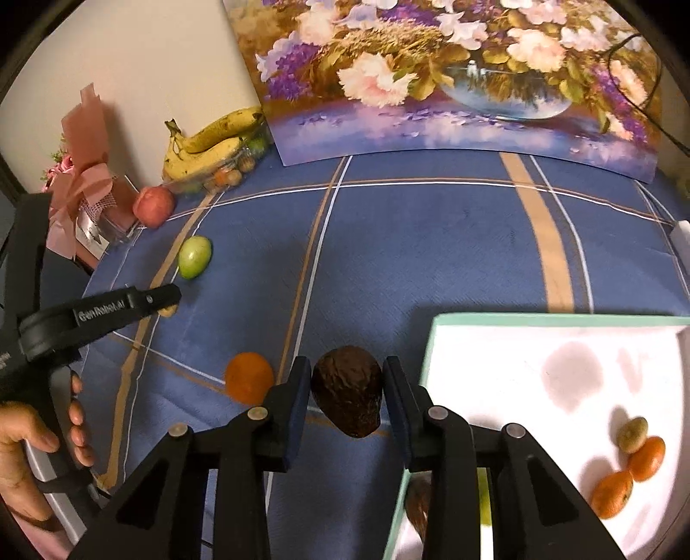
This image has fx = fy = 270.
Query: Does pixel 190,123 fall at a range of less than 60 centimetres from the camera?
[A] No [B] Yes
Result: B
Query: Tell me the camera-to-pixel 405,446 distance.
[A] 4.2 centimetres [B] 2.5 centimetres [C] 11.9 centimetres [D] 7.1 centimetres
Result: D
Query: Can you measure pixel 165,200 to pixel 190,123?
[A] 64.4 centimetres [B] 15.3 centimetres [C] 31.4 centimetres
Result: B
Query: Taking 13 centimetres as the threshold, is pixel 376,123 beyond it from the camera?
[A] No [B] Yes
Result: B
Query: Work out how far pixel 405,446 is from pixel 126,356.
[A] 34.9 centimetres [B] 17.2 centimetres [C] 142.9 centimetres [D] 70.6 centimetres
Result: A
